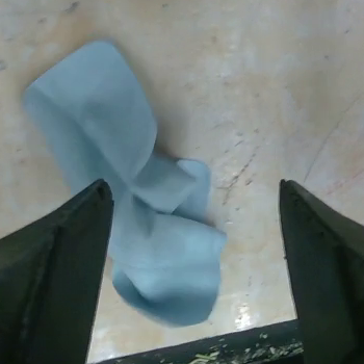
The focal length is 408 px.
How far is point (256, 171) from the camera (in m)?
0.220
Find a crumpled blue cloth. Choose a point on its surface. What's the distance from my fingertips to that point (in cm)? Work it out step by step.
Where the fingertips would meet: at (194, 189), depth ≈ 14.9 cm
Crumpled blue cloth: at (135, 198), depth ≈ 18.7 cm
Ahead = object depth - fingertip depth = 18.7 - 14.9 = 3.8 cm
Right of the fingertips ≈ -2.7 cm
Down from the fingertips ≈ 1.0 cm
Straight-line distance = sqrt(ahead^2 + right^2 + down^2) = sqrt(3.8^2 + (-2.7)^2 + 1.0^2) = 4.8 cm
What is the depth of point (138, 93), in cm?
19.0
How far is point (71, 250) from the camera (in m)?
0.102
